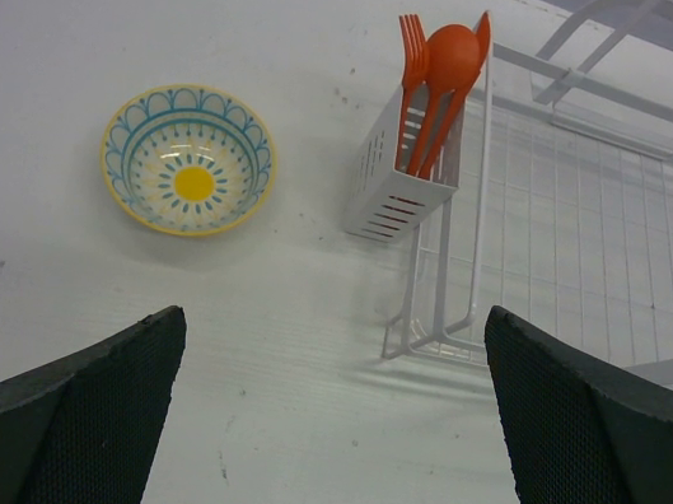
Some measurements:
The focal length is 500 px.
Would a 0.08 metres slot accommodate the blue-patterned bowl widthwise?
no
Estimate, in the real 3D scene, the distance from the white cutlery holder at x=389, y=201 to the blue-patterned bowl at x=186, y=153.
~0.169 metres
Guess how far the blue-patterned bowl is from the lens.
~0.395 metres
